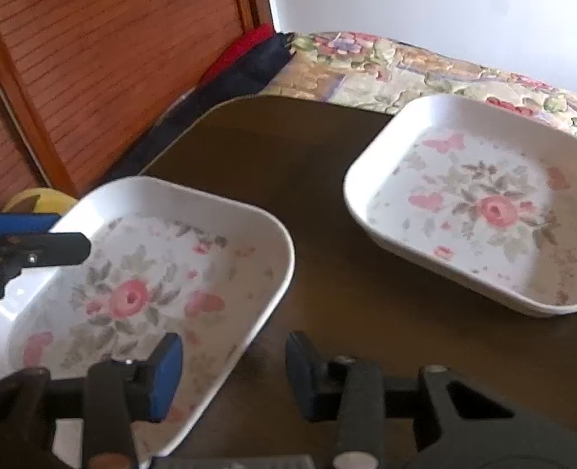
**how much behind point (x=327, y=185) is the slatted wooden wardrobe @ (x=35, y=14)
[A] 28.5 centimetres [B] 15.7 centimetres**
A

**Can you see whether point (x=22, y=165) or point (x=377, y=66) is farther from the camera?
[A] point (x=22, y=165) [B] point (x=377, y=66)**
B

**What distance separates point (x=539, y=25) from the camera?
[A] 136.8 centimetres [B] 78.1 centimetres**
A

**In this photo, does point (x=397, y=189) lie less than 30 centimetres from the point the shot was taken from?
[A] Yes [B] No**
A

**does point (x=144, y=213) sit further than 54 centimetres away from the lens
[A] Yes [B] No**
B

**How far back from the lens is point (x=438, y=260)?
[A] 16.8 centimetres [B] 32.5 centimetres**
A

**Straight-line distance, the slatted wooden wardrobe @ (x=35, y=14) to point (x=144, y=213)?
[A] 14.3 centimetres [B] 55.6 centimetres [C] 28.1 centimetres**
B

